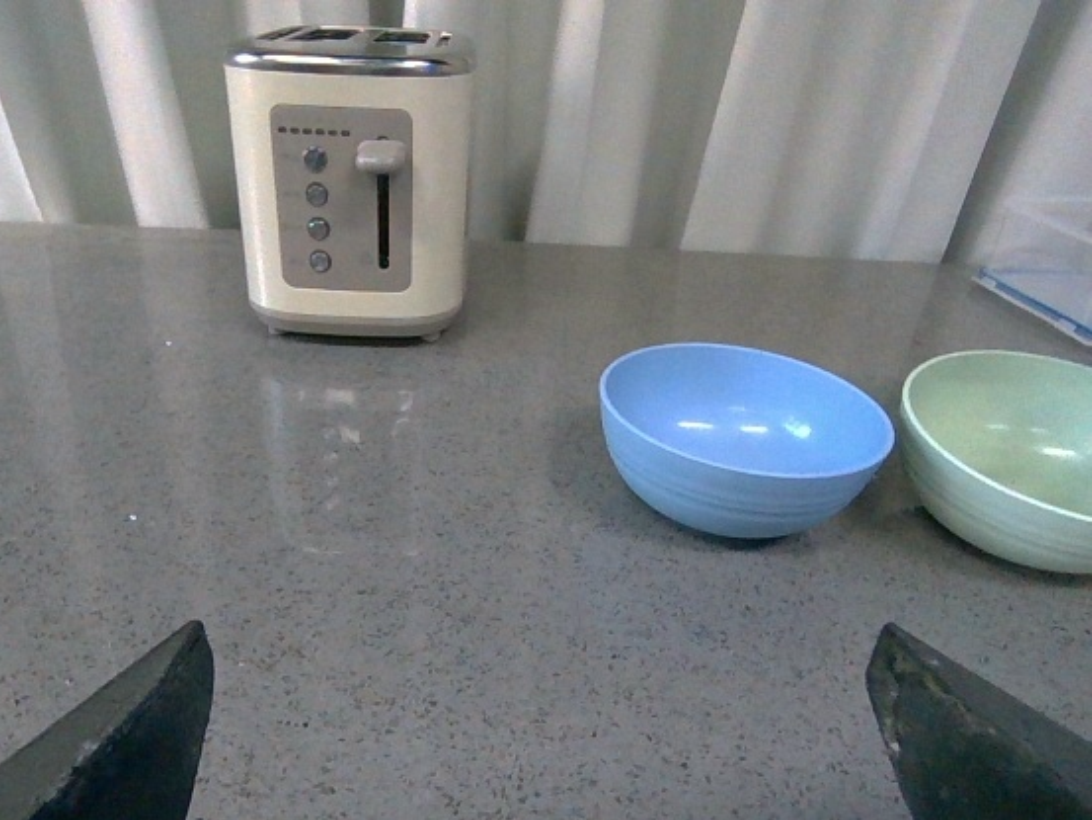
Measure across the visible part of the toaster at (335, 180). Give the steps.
Actual size ≈ 14.4 cm
Edges: (237, 178), (466, 183)
Apparent size = √((466 - 237)² + (183 - 178)²) = 229 px
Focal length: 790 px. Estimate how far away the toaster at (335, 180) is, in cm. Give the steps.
Depth = focal length × actual size / apparent size = 790 × 14.4 / 229 = 49.7 cm
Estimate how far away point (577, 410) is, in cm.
48.5
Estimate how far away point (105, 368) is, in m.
0.518
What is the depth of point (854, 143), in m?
0.733
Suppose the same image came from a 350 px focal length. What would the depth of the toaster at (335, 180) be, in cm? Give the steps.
Depth = focal length × actual size / apparent size = 350 × 14.4 / 229 = 22.0 cm
